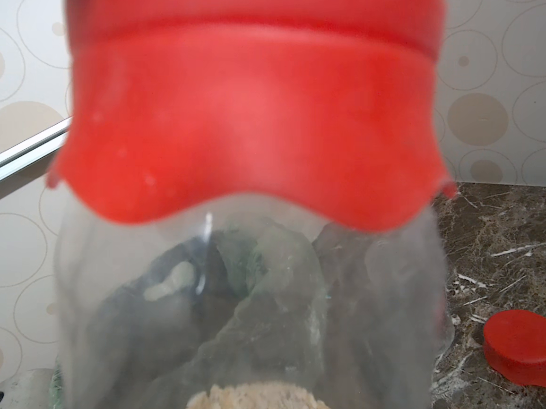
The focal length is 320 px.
1. Would you say point (539, 70) lies more than 100 cm from where the camera is?
No
2. Find the distance between point (455, 367) and the camera. No need to be exact.
39 cm
3. what's the gap in depth from point (159, 367) to point (540, 104)
No need to be exact.
51 cm
